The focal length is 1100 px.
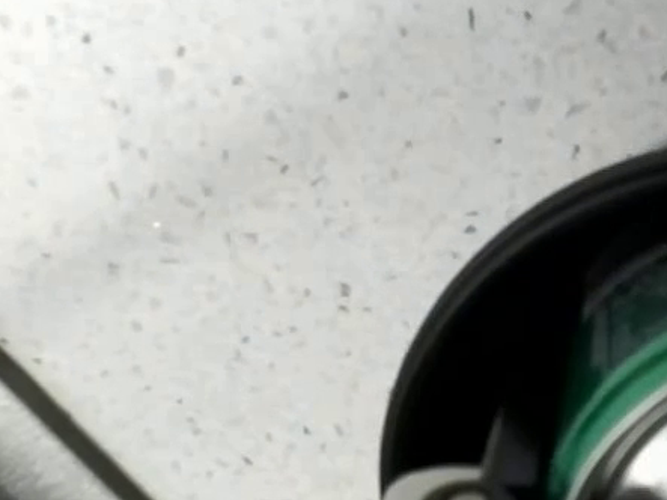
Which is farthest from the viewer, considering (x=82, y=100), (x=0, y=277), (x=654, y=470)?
(x=0, y=277)

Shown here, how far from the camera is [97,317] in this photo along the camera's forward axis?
0.259 metres

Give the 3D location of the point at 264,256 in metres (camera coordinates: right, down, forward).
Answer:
(-0.014, 0.002, 0.244)

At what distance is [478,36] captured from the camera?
8.49 inches

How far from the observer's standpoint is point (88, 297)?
0.258 m

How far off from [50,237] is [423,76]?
3.54 inches

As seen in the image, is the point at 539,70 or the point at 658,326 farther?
the point at 539,70

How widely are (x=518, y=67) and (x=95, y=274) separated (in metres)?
0.104

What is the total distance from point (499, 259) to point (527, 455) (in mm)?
36

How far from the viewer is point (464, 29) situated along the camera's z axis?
0.708 ft

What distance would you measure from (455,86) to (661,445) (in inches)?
4.41

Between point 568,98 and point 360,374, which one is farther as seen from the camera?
point 360,374

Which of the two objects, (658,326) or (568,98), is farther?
(568,98)

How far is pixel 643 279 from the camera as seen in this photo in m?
0.158

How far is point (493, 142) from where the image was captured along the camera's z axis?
0.731ft

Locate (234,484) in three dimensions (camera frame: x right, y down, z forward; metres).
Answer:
(-0.023, 0.056, 0.269)

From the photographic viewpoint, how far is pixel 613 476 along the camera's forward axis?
12.6cm

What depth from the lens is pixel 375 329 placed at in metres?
0.245

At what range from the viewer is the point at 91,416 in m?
0.269

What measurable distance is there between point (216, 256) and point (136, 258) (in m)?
0.018

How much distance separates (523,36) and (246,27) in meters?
0.054

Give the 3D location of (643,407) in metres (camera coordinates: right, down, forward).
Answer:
(0.036, 0.018, 0.125)

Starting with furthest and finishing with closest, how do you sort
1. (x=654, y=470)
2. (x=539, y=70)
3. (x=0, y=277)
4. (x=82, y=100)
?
1. (x=0, y=277)
2. (x=82, y=100)
3. (x=539, y=70)
4. (x=654, y=470)
